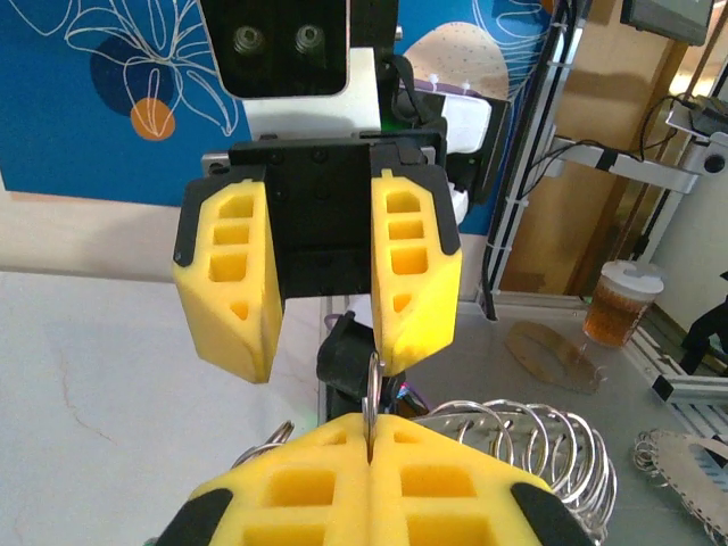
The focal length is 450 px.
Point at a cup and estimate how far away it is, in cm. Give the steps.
Pixel: (628, 289)
Opposite edges: (610, 345), (637, 263)
Span in pixels = √((637 - 610)² + (345 - 263)²) = 86 px
Actual span ≈ 14.2 cm
Depth = focal length · actual span / span in pixels = 450 · 14.2 / 86 = 74.3 cm
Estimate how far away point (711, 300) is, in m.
2.13
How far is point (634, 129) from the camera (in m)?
0.87
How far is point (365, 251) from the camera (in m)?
0.18
